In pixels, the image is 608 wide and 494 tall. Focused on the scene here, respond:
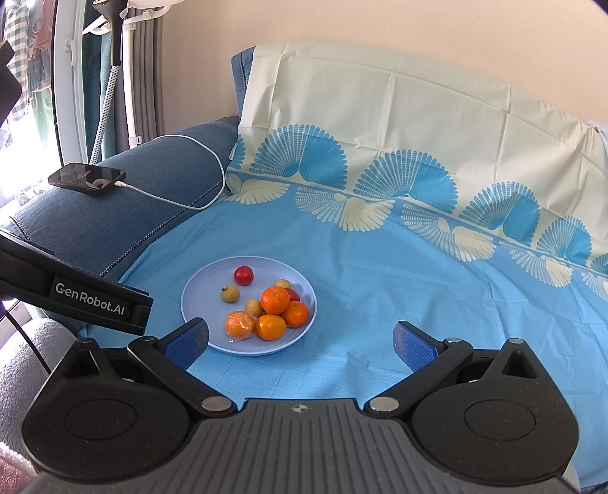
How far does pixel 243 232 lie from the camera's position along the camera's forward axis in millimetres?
575

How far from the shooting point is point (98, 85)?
2.243ft

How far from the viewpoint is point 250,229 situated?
0.58 metres

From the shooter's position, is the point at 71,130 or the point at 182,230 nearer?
the point at 182,230

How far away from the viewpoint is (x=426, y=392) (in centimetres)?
6.2

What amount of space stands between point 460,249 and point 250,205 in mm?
510

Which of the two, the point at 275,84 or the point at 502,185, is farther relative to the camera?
the point at 275,84

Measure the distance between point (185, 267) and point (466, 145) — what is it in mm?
704

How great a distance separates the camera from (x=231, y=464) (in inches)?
1.56

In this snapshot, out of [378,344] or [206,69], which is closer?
[378,344]

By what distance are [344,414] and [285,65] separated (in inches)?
31.10

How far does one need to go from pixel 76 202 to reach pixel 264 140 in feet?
1.65

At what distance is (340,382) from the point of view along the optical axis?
320 mm

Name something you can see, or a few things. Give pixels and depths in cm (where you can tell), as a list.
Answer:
- black phone (86, 178): 36.5 cm
- pale blue plate (201, 304): 39.8 cm
- red tomato (243, 275): 44.1 cm
- white cable (182, 205)

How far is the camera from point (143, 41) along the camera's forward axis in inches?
27.19

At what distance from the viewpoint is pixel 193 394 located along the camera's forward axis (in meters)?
0.06

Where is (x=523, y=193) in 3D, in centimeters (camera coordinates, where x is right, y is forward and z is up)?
(57.1, 55.4, 15.7)

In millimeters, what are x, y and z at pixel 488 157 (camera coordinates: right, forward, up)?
(485, 591, 253)
